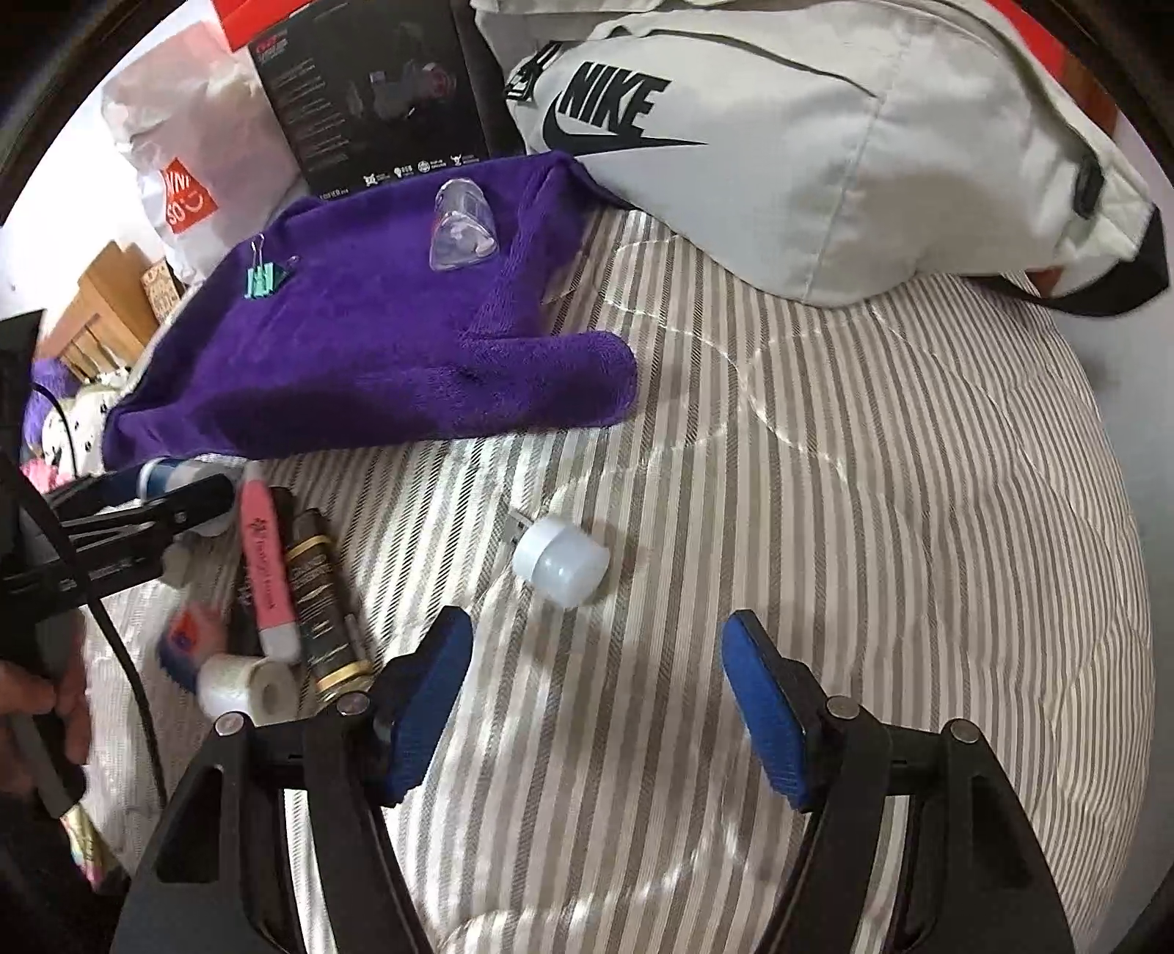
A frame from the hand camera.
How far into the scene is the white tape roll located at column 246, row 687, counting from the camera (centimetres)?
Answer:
10.5 centimetres
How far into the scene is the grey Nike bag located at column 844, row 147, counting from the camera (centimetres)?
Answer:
10.8 centimetres
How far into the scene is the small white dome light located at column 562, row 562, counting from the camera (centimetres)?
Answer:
12.7 centimetres
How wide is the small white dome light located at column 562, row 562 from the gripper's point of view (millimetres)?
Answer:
27 millimetres
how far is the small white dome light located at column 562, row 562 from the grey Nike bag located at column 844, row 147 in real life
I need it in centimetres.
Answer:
17.9 centimetres
